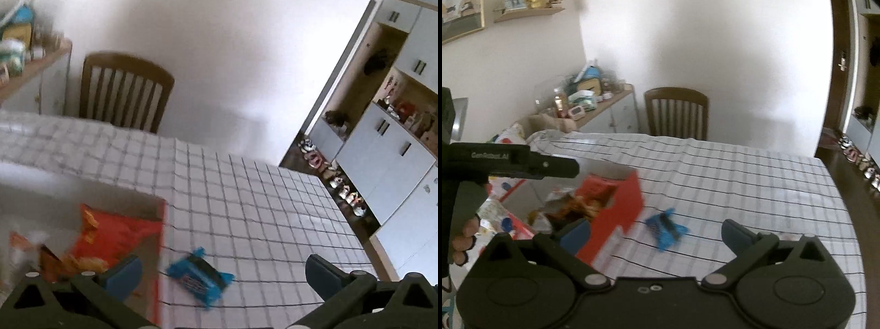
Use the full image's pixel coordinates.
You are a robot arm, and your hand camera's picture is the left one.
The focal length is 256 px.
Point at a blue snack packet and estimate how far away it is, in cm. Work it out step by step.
Position in the image: (198, 278)
Opposite edges: (181, 258), (222, 294)
Size in pixels = √((222 − 181)² + (294 − 258)²) = 55 px
True size ≈ 7.9 cm
Depth = focal length × true size / size in pixels = 256 × 7.9 / 55 = 36.8 cm
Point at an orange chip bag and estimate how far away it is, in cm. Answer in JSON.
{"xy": [113, 239], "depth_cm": 23.9}
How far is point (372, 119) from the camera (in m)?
2.19
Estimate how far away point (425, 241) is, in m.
1.52
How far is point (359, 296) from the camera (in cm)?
7.1
